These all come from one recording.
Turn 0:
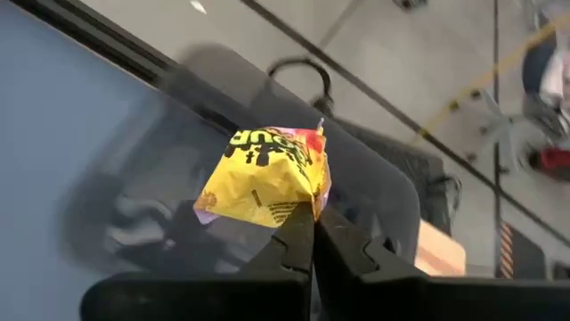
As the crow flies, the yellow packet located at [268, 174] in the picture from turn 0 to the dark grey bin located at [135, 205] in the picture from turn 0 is 0.14m.
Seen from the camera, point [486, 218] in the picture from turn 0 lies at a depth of 1.87m.
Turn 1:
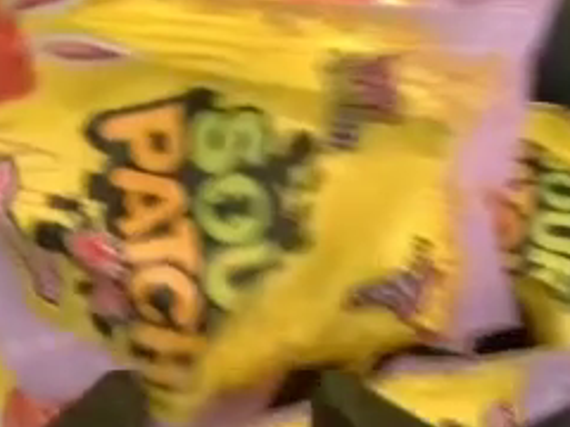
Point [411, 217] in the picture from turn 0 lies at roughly 0.23m from the camera.
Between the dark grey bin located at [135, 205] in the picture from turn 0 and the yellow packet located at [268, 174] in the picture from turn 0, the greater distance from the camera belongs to the dark grey bin.
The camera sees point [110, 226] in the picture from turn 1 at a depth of 0.10m.
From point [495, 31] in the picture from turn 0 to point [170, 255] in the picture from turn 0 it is 3.63m.
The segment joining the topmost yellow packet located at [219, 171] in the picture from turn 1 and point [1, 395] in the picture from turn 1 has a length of 0.05m.
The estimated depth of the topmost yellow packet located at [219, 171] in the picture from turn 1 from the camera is 0.10m.
